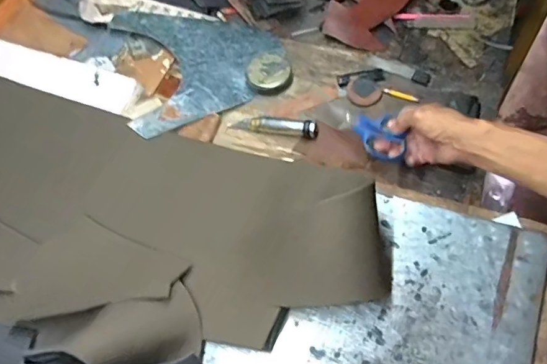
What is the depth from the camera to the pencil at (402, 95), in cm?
75.6
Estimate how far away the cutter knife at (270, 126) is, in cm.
72.6
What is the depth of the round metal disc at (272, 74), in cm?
76.7
